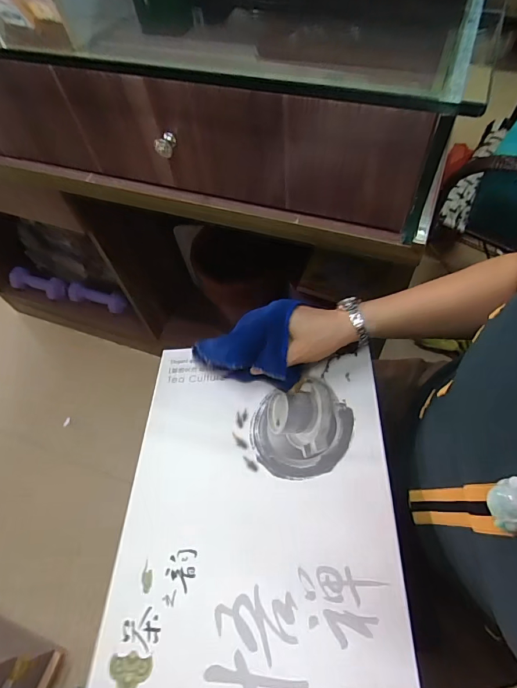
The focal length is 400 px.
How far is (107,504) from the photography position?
3.439 ft

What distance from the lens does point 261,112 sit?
15.72 inches

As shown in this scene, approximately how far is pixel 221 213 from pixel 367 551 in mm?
424

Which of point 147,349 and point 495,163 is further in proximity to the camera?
point 147,349

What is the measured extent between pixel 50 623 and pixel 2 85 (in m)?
1.048

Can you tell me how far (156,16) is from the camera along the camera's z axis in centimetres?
76.7

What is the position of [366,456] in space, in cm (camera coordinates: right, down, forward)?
(11.1, 11.5, 40.6)

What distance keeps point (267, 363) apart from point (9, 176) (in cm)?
53.0

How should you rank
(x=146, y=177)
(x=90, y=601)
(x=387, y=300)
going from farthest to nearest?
1. (x=90, y=601)
2. (x=146, y=177)
3. (x=387, y=300)

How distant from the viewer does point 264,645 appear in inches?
13.07

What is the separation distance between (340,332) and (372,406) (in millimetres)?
90

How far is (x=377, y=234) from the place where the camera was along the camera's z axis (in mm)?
472

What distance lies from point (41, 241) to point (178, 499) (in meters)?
1.031

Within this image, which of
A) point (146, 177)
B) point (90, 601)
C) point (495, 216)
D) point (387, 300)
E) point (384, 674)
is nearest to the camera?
point (384, 674)

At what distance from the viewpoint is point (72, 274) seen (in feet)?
3.897

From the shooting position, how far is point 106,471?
3.589ft

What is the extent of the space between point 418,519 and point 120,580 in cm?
29.4

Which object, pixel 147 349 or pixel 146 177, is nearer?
pixel 146 177

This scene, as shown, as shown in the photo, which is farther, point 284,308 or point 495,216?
point 495,216

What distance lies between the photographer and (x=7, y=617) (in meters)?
0.910

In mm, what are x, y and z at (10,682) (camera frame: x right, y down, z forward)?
(-462, 632, 740)

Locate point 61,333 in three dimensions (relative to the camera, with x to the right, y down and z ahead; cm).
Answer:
(-68.2, -3.7, 137.7)

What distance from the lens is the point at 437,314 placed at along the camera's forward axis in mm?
426
